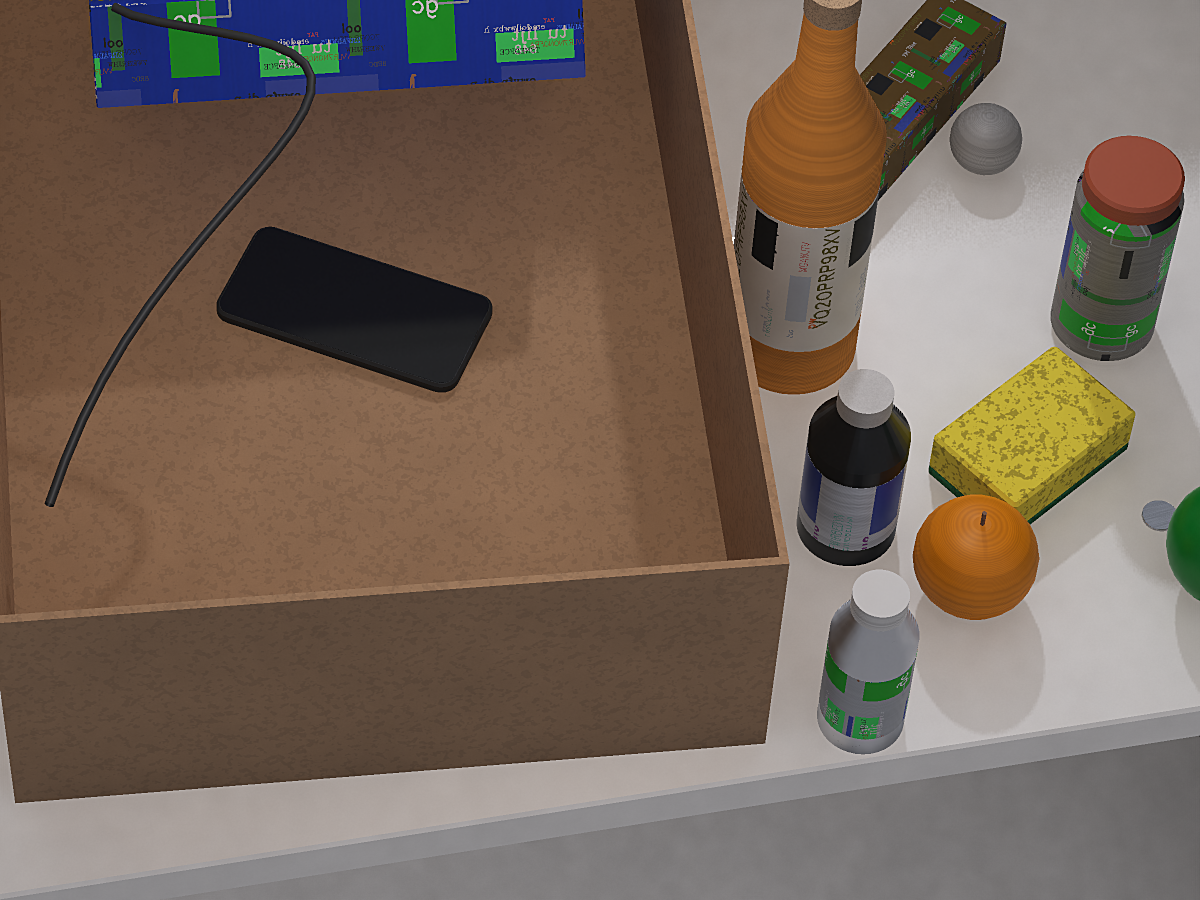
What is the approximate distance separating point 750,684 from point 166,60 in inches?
19.14

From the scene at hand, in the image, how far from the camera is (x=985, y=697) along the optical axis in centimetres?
231.5

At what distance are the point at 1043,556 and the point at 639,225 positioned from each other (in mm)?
318

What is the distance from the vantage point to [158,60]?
237.7cm

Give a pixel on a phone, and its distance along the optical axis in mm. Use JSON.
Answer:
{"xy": [355, 309], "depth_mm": 2440}

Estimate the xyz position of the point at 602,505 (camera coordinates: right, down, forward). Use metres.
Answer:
(0.001, 0.031, 2.376)

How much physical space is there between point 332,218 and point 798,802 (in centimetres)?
76.9

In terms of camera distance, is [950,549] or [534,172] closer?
[950,549]

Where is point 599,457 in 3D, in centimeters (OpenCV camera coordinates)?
(0.0, 0.4, 239.5)

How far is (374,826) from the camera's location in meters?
2.251

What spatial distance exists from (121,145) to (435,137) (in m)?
0.185

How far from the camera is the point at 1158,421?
2.430 m

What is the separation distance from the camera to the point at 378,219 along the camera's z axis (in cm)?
249.0

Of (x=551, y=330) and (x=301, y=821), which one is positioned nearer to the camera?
(x=301, y=821)

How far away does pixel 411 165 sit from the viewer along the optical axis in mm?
2515

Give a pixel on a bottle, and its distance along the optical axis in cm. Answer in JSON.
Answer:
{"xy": [869, 665], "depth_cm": 222.2}

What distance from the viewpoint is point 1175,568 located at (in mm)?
2329

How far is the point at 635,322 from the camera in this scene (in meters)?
2.453

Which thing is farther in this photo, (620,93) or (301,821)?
(620,93)
